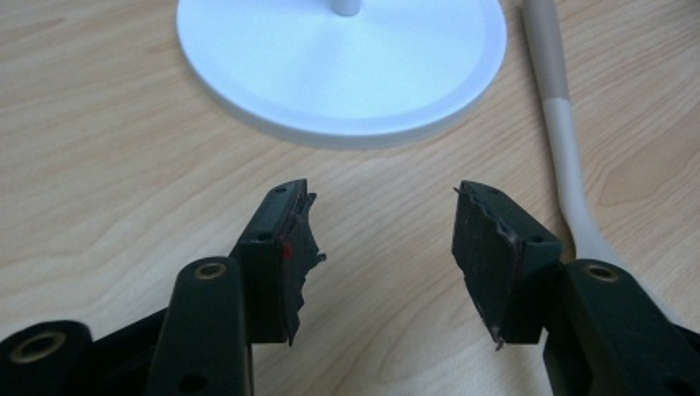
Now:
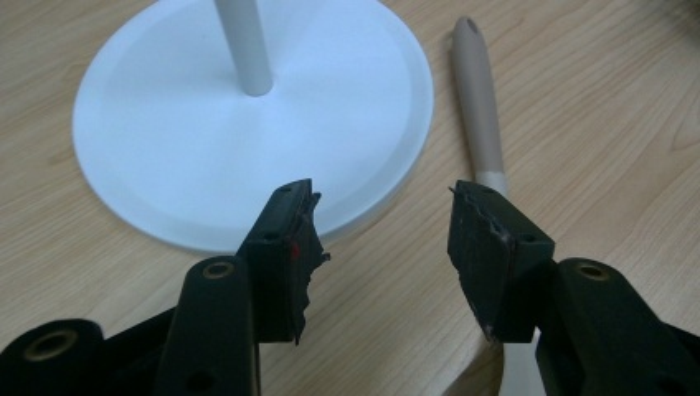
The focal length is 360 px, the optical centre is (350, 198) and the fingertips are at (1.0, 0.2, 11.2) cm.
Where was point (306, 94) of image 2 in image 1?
[389, 21]
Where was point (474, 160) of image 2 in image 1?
[544, 90]
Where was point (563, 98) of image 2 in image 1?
[621, 56]
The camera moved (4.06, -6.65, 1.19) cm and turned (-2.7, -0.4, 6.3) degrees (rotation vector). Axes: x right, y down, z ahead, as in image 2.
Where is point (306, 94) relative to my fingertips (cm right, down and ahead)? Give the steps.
In image 1: (389, 21)
Lens distortion: small
Corrected for the turn = (389, 21) rotated by (2.7, 0.4, -6.3) degrees = (371, -4)
Shift in y = -4 - 94 = -98 px
Pixels from centre = -4 - 198 = -202 px
Depth = (focal length * move down - pixels from centre * move ahead) / shift = (360 * (-6.65) - (-202) * 1.19) / (-98) = (-2394 - (-240.38)) / (-98) = -2153.62 / (-98) = 22.0 cm
Right of the camera = (x - centre x) * depth / focal length = (306 - 350) * 22.0 / 360 = -2.7 cm
Down from the camera = (y - centre y) * depth / focal length = (94 - 198) * 22.0 / 360 = -6.4 cm
Offset = (right, down, depth) - fingertips = (-2.7, -6.4, 22.0) - (1.0, 0.2, 11.2) = (-3.7, -6.6, 10.8) cm
If I closed now, would that point be between the fingertips? no
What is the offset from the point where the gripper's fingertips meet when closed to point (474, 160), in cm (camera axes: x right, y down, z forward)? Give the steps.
In image 1: (544, 90)
Lens distortion: small
Corrected for the turn = (544, 90) rotated by (2.7, 0.4, -6.3) degrees = (536, 49)
Shift in y = 49 - 160 = -111 px
Pixels from centre = 49 - 198 = -149 px
Depth = (focal length * move down - pixels from centre * move ahead) / shift = (360 * (-6.65) - (-149) * 1.19) / (-111) = (-2394 - (-177.31)) / (-111) = -2216.69 / (-111) = 20.0 cm
Right of the camera = (x - centre x) * depth / focal length = (474 - 350) * 20.0 / 360 = 6.9 cm
Down from the camera = (y - centre y) * depth / focal length = (160 - 198) * 20.0 / 360 = -2.1 cm
Offset = (right, down, depth) - fingertips = (6.9, -2.1, 20.0) - (1.0, 0.2, 11.2) = (5.9, -2.3, 8.8) cm
If I closed now, would that point be between the fingertips? no
